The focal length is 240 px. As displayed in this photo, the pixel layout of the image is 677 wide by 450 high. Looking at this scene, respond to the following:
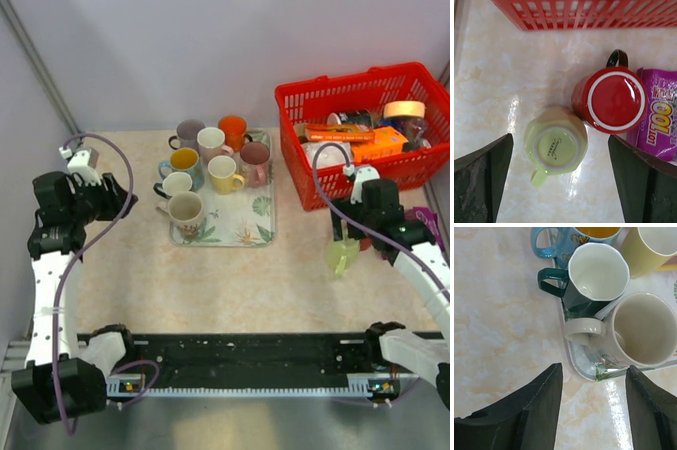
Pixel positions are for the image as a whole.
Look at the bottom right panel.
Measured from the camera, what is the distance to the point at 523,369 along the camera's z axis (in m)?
0.374

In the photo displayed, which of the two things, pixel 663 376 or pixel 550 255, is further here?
pixel 663 376

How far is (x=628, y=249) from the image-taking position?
38.3cm

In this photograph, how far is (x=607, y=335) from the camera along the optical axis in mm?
274

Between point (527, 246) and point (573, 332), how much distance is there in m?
0.223

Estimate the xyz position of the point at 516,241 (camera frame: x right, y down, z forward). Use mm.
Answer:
(-83, -166, 420)

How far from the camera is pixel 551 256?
1.295 feet

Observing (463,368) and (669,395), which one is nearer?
(669,395)

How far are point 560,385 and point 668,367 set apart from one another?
0.347 metres

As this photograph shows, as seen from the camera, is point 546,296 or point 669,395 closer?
point 669,395

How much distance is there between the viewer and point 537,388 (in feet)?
0.338

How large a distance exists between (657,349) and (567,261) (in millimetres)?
197

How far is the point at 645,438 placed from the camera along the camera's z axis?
0.089 metres

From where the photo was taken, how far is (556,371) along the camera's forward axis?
13.3cm

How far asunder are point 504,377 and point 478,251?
20.9cm

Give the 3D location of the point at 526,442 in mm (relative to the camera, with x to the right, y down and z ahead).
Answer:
(-12, 33, 77)

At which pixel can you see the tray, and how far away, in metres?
[576,368], 0.386 metres

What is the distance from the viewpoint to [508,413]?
0.255 ft
